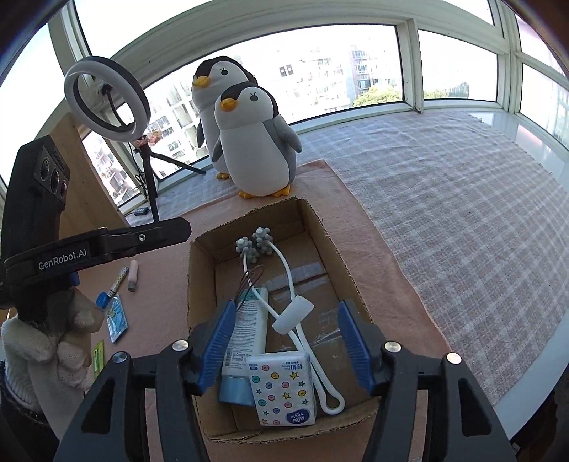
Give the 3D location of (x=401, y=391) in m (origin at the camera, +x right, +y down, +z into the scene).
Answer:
(0.036, 0.045, 0.050)

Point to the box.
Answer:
(313, 227)

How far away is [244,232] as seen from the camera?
305 mm

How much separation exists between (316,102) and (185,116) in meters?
0.378

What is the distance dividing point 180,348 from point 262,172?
324mm

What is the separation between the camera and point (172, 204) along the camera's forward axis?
1.704 feet

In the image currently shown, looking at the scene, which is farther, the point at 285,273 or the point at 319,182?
the point at 319,182

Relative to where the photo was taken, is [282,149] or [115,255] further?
[282,149]

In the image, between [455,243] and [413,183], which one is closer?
[455,243]

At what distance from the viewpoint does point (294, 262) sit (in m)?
0.296

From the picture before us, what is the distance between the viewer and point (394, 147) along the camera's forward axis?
0.423 m

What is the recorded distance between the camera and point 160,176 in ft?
1.916

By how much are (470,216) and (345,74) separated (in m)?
0.519

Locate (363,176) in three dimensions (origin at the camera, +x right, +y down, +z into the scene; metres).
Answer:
(0.147, -0.132, 0.382)

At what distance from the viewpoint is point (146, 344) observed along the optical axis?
0.913 ft

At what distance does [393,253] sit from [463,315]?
0.424ft

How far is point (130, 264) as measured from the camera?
415 mm

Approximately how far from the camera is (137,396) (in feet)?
0.169
